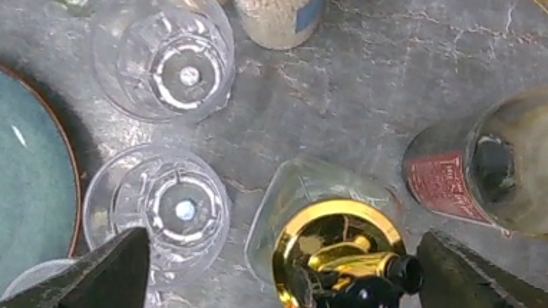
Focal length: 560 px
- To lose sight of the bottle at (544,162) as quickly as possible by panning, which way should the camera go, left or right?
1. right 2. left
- 2
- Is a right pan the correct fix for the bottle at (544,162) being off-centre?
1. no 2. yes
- 2
